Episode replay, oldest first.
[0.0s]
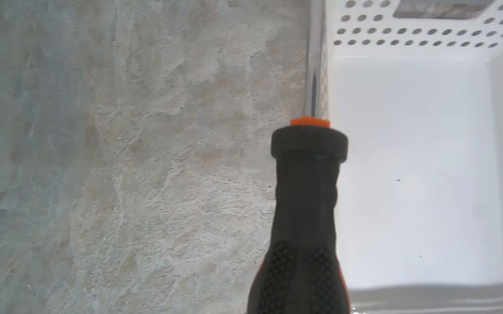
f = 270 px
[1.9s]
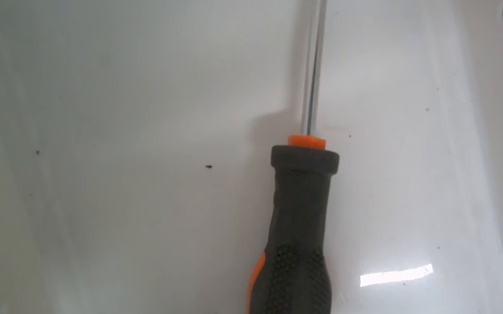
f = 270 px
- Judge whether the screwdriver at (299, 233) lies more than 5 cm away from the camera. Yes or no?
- yes
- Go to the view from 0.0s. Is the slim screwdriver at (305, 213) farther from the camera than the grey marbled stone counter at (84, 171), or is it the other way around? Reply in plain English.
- It would be the grey marbled stone counter.
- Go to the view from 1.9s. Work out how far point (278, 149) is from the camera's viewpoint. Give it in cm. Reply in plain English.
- I'd say 9.4 cm.
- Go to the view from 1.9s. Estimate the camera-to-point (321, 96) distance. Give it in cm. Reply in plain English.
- The camera is 10.5 cm from point (321, 96).
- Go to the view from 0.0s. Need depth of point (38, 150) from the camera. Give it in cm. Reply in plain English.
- 29.9 cm.
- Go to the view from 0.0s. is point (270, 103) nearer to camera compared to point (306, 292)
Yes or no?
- no
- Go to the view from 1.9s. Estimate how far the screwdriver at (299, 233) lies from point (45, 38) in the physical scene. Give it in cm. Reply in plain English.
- Roughly 11.6 cm.
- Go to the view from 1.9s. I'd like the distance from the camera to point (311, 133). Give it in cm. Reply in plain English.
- The camera is 10.5 cm from point (311, 133).
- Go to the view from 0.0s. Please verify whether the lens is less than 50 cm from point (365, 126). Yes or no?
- yes
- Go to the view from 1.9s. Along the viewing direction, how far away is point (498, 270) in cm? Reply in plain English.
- Depth: 9.9 cm.
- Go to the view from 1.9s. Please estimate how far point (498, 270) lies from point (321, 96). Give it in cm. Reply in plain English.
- Approximately 10.5 cm.
